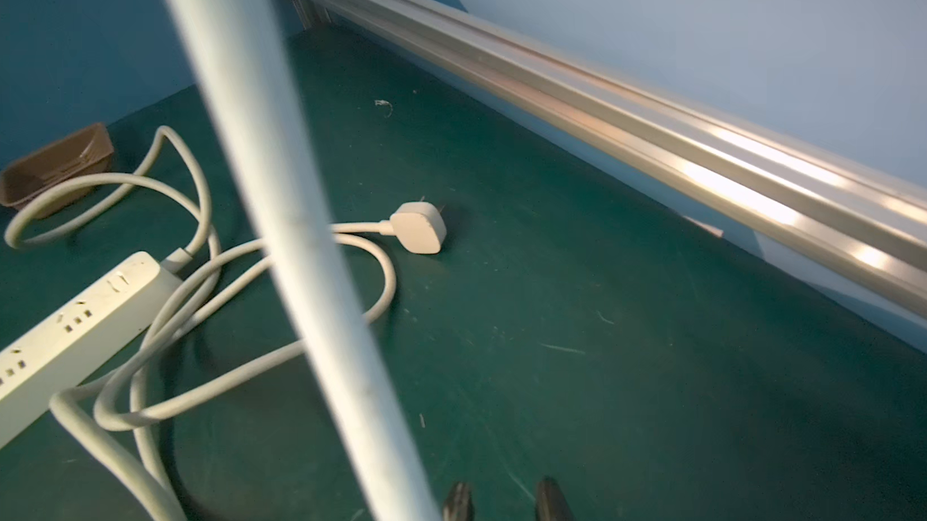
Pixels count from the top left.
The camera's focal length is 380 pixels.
<question>If a spotlight sweeping sideways lit the power strip first and then the plug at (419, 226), which way was it moving, right or left?</question>
<answer>Right.</answer>
<question>If the power strip drifted to the left in the image and the plug didn't move, would the two get closer horizontally?</question>
<answer>No.</answer>
